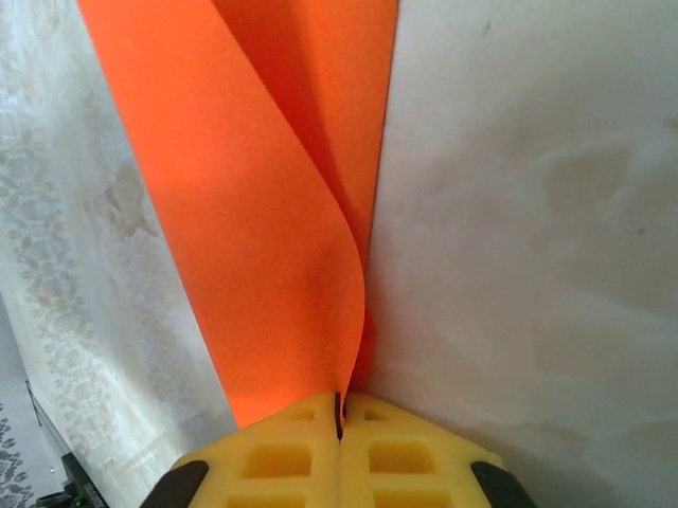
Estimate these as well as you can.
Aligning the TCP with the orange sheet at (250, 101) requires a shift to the left.
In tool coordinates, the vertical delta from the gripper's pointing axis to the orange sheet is 65 millimeters up.
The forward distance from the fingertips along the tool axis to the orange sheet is 20 millimeters.
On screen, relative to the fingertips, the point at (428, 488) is lower.
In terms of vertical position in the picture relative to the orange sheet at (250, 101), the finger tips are further down.
